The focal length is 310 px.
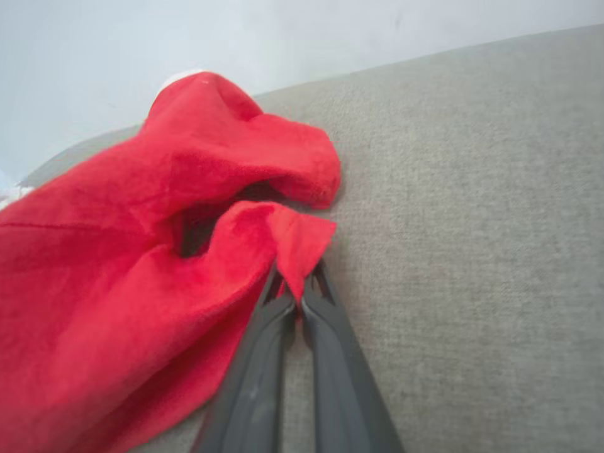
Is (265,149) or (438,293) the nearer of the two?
(438,293)

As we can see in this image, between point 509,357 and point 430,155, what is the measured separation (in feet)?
0.37

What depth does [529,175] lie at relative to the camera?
0.464 feet

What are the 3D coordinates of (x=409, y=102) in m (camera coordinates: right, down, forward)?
(0.078, -0.089, 0.220)

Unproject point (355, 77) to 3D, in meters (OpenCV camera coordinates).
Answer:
(0.054, -0.148, 0.302)

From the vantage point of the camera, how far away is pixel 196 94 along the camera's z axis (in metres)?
0.17

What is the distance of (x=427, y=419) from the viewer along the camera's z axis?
9.6cm

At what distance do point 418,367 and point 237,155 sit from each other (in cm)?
12.0

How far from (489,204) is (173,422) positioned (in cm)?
15.9

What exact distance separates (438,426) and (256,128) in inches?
6.67

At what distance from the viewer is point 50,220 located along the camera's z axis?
113 mm

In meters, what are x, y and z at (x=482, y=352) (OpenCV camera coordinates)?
(0.062, 0.043, 0.103)

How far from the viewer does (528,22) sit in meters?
0.37

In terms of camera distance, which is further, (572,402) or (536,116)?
(536,116)

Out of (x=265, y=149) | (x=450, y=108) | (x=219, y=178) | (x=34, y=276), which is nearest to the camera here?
(x=34, y=276)

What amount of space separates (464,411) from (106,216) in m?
0.15

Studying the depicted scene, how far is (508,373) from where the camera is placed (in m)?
0.10

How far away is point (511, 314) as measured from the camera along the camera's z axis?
0.352 ft

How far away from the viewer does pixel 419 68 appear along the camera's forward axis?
0.868 ft

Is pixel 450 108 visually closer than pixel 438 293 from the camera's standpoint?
No

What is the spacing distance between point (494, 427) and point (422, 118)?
17.3 cm

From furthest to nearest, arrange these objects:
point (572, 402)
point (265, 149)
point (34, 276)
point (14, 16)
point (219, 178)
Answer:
point (14, 16)
point (265, 149)
point (219, 178)
point (34, 276)
point (572, 402)

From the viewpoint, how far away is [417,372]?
0.11 metres
